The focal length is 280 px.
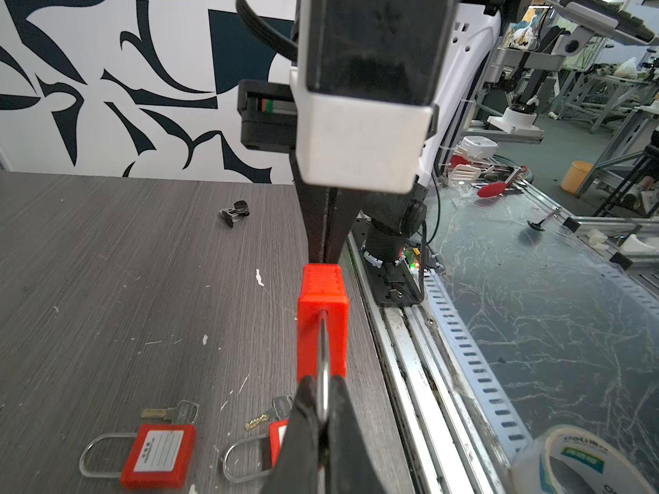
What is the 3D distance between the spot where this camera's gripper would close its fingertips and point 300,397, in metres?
0.015

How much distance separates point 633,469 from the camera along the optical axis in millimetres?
244

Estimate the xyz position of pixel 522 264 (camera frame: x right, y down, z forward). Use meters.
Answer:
(0.349, 0.030, 0.515)

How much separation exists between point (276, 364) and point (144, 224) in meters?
0.341

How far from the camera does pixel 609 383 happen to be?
1.181 feet

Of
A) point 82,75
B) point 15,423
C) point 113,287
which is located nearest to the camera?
point 15,423

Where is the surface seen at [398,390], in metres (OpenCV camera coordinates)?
(0.078, 0.151, 0.321)

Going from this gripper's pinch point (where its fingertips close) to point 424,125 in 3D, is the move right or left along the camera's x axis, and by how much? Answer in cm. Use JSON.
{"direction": "right", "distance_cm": 2.6}

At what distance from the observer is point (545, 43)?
65.0 centimetres

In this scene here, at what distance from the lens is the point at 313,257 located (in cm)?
15.9

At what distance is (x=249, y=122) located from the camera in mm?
131

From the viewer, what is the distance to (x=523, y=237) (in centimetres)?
58.4

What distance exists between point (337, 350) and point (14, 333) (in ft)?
1.348

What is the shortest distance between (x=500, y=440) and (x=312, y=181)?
349 millimetres

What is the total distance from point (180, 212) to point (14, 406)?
0.323 metres

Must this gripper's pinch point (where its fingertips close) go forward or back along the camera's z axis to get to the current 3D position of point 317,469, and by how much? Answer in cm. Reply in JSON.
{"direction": "back", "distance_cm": 3.3}

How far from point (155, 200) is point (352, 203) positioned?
525mm

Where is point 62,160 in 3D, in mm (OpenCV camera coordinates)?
(-602, -182, 591)

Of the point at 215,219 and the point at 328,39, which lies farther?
the point at 215,219

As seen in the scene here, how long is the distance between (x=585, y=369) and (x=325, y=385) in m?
0.449

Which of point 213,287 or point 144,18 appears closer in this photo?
point 213,287

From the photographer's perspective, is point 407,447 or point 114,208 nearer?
point 407,447

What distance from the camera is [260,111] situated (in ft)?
0.431

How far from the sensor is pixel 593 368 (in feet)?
1.223

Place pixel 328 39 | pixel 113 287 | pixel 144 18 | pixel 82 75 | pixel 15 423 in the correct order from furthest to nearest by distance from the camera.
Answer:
1. pixel 82 75
2. pixel 144 18
3. pixel 113 287
4. pixel 15 423
5. pixel 328 39

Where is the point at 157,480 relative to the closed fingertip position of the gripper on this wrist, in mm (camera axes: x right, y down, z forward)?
(-132, 126, 125)

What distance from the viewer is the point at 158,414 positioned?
0.268 metres
